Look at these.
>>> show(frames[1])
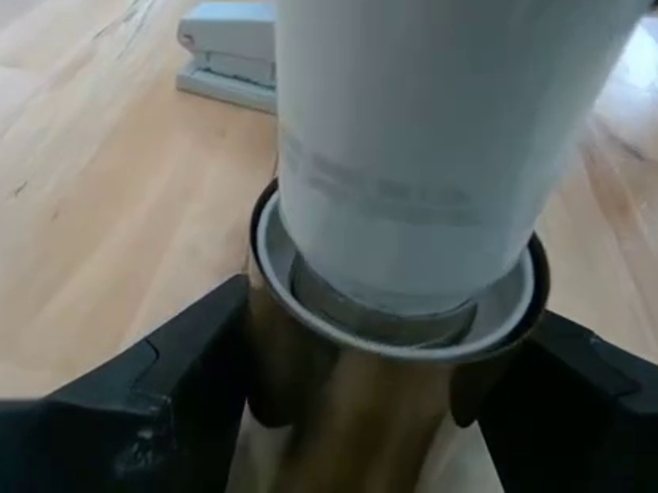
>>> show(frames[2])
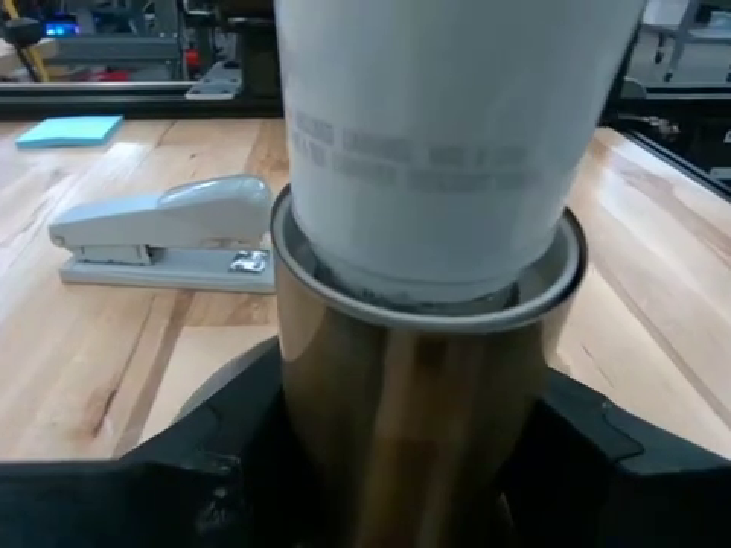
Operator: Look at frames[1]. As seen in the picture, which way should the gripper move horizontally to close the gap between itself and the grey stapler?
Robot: left
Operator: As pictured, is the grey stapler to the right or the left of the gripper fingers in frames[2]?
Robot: left
